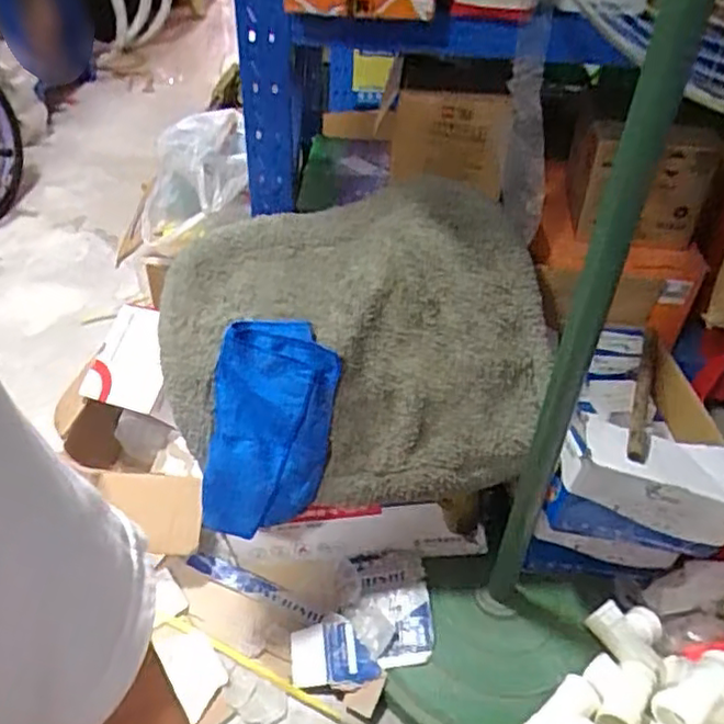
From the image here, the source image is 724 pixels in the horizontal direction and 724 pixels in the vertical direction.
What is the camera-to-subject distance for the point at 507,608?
1061 millimetres

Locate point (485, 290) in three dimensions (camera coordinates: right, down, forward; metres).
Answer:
(0.171, -0.099, 0.960)

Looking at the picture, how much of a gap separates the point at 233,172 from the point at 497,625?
0.857m

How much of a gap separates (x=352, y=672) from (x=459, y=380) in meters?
0.464

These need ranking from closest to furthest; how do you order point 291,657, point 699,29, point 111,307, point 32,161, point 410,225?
point 699,29 < point 410,225 < point 291,657 < point 111,307 < point 32,161

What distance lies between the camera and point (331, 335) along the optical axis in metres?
0.928

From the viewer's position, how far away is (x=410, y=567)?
1.112 m

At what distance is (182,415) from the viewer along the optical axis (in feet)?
2.983

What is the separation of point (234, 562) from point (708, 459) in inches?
29.07

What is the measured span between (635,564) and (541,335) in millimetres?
397

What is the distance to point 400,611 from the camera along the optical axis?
41.77 inches

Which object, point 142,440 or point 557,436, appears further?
point 142,440

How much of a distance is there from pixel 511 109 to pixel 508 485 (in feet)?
1.773

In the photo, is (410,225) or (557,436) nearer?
(557,436)

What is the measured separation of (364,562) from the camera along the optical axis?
113.2 centimetres

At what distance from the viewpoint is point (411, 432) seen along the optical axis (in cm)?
96.5

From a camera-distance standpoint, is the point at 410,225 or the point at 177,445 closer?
the point at 410,225

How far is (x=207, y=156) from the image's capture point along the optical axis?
1.210m

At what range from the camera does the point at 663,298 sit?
3.841ft

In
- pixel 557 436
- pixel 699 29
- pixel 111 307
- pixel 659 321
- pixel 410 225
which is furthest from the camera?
pixel 111 307

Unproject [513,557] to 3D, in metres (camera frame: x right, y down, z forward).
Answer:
(0.231, 0.297, 1.053)

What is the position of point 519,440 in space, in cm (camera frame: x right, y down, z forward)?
(22.0, 10.9, 96.8)

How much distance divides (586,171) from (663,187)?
0.413ft
